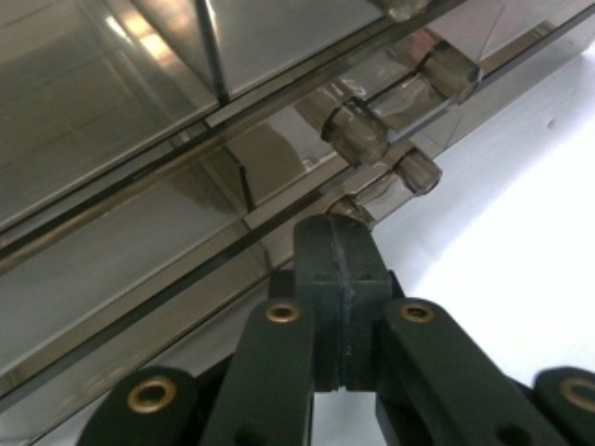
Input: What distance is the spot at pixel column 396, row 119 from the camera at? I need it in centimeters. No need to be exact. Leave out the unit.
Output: 8
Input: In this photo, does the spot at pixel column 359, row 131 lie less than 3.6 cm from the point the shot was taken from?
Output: No
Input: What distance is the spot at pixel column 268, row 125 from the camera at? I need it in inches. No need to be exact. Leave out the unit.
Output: 3
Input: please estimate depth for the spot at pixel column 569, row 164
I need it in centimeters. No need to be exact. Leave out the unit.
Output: 14
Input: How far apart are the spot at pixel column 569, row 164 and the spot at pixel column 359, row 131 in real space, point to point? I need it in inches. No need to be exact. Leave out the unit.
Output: 4
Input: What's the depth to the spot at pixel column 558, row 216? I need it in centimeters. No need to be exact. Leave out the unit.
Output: 13
